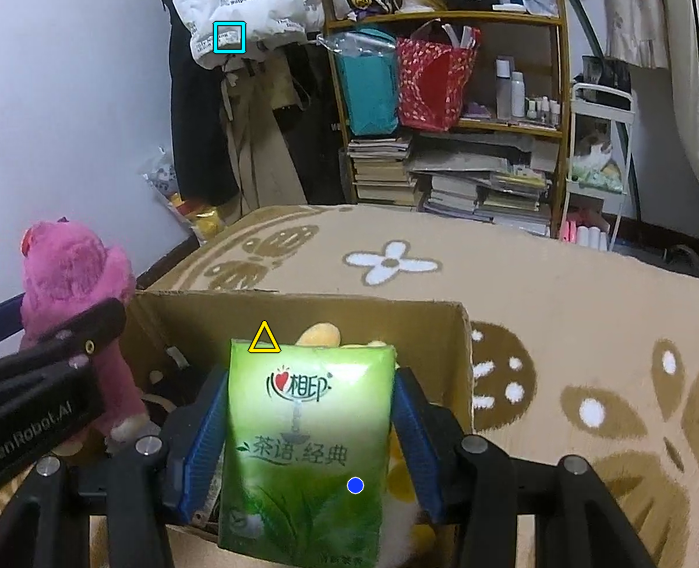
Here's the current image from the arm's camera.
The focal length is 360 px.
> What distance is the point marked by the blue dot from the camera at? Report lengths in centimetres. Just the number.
9.4
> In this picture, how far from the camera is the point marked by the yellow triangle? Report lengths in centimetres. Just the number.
24.7
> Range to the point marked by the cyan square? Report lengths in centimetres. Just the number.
64.8
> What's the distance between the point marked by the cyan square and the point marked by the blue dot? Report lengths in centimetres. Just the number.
87.7
